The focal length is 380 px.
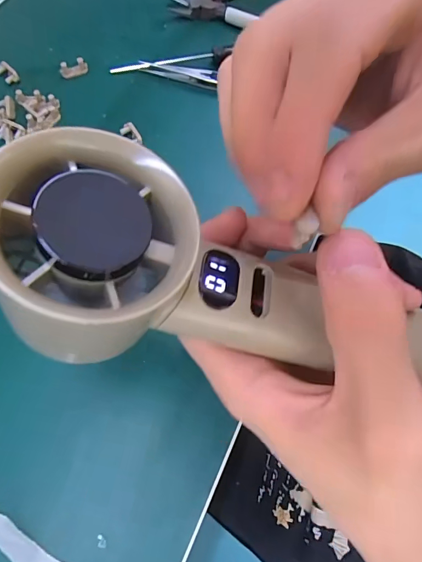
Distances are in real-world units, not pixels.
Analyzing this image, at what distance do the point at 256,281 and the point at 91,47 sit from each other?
0.853ft

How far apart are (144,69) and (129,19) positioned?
0.06 metres

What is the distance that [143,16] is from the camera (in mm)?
302

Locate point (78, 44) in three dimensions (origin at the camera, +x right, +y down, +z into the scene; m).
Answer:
(-0.100, -0.178, 0.287)

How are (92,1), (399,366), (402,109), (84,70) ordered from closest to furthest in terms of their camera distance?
(399,366), (402,109), (84,70), (92,1)

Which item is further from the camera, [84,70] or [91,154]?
[84,70]

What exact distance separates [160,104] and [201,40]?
60 mm

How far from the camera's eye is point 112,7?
0.31 metres

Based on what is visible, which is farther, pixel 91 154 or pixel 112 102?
pixel 112 102

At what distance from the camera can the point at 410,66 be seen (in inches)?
4.71

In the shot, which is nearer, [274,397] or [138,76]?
[274,397]

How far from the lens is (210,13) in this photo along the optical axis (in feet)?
0.98

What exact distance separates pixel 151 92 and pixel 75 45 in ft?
0.23

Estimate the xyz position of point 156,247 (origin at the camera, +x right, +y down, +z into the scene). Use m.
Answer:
(-0.016, -0.010, 0.111)

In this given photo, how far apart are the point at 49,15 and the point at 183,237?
11.68 inches

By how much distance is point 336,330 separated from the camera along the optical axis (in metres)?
0.11

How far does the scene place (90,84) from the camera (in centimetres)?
28.0

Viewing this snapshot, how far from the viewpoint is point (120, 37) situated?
0.960 ft

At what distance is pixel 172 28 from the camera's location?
29.9 centimetres

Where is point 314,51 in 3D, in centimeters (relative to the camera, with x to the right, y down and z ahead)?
(2.6, -5.8, 9.8)

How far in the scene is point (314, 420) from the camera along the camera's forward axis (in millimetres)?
118

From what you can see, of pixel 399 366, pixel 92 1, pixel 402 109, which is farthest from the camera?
pixel 92 1

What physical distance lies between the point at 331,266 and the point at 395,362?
3.1cm
